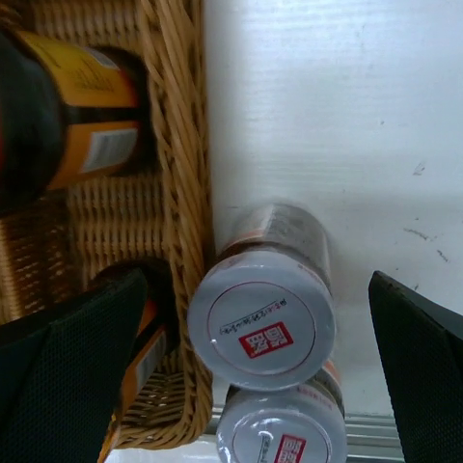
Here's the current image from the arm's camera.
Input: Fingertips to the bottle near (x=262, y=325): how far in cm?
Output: around 1.9 centimetres
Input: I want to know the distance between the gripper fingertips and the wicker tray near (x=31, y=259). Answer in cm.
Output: around 14.3 centimetres
